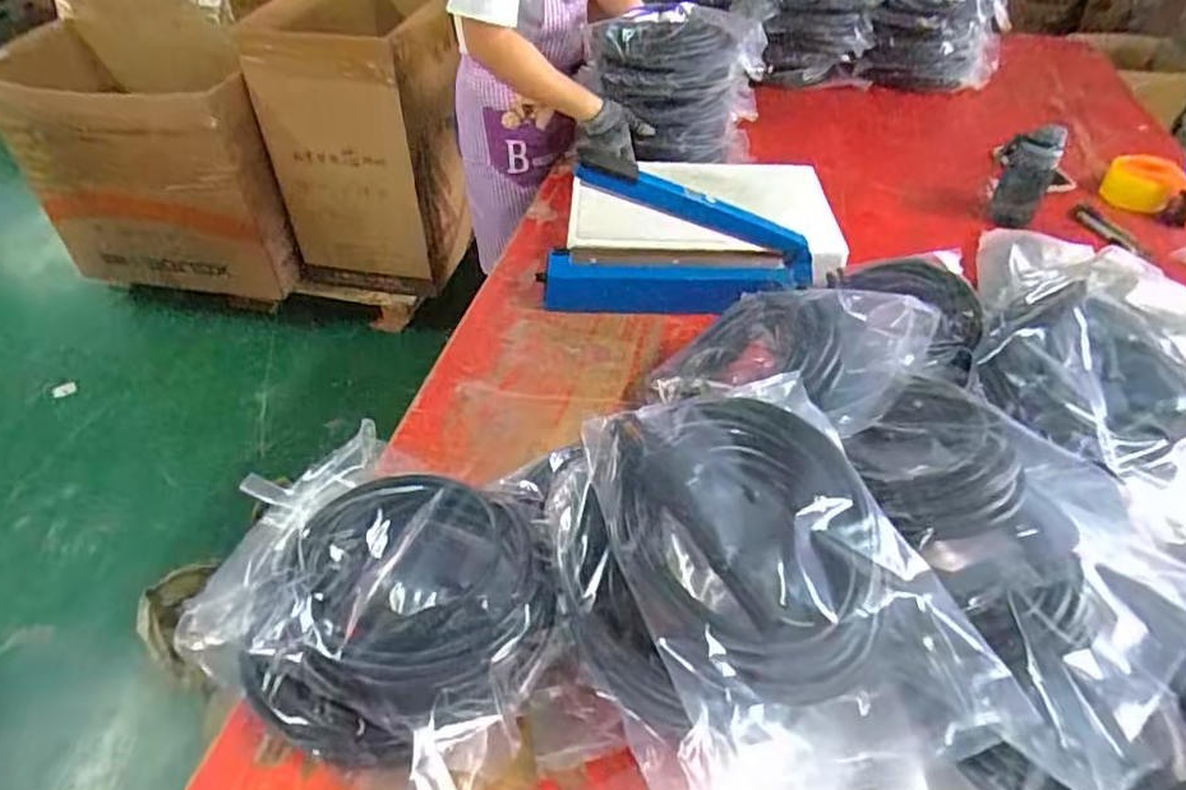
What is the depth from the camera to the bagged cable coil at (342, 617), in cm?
68.3
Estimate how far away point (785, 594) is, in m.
0.551
